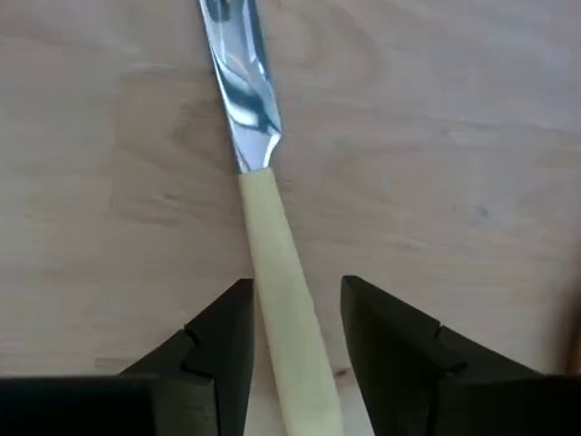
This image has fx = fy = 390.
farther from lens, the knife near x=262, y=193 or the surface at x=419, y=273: the surface at x=419, y=273
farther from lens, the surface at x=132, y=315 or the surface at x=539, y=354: the surface at x=539, y=354
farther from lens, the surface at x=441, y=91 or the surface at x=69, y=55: the surface at x=441, y=91
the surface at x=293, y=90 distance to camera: 121 millimetres
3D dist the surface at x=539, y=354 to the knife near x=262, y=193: 136 millimetres
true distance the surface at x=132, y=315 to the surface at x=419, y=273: 102 millimetres
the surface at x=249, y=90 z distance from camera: 115 millimetres
